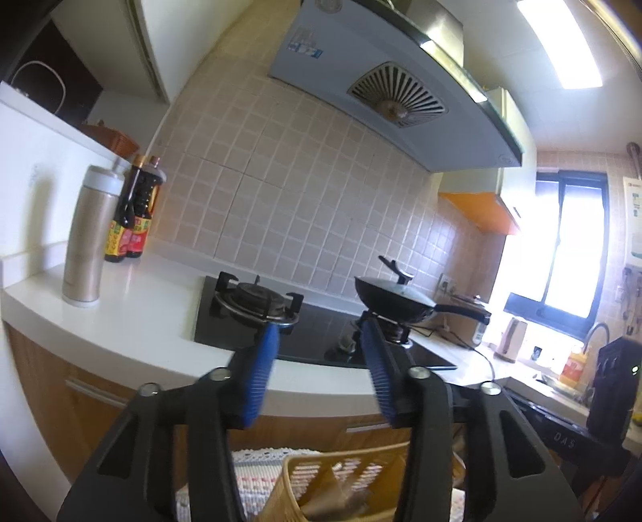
Depth estimate for the point at (272, 198), please.
A. 2551 millimetres
B. 1746 millimetres
C. 818 millimetres
D. 1195 millimetres
Answer:
C.
distance camera the point at (370, 412)
A. 561 millimetres
B. 373 millimetres
Answer:
B.
What's the as-the-crow-flies distance from the point at (370, 412) to the point at (483, 194)?
A. 990 millimetres
B. 457 millimetres
C. 2141 millimetres
D. 4632 millimetres
Answer:
A.
How far is the point at (158, 206) located from the point at (272, 198)?
A. 397 millimetres
B. 796 millimetres
Answer:
A.
Say the depth of the point at (158, 206).
A. 1005 millimetres
B. 666 millimetres
C. 2290 millimetres
D. 1517 millimetres
Answer:
B.
How far is the point at (256, 289) from where the picture was taken?
A. 1778 millimetres
B. 596 millimetres
C. 1029 millimetres
Answer:
B.
Which is further into the scene, the point at (344, 87) or the point at (527, 312)?
A. the point at (344, 87)
B. the point at (527, 312)
Answer:
B.
Tell me the distance from the viewpoint to the point at (483, 194).
A. 610 millimetres
B. 882 millimetres
Answer:
B.
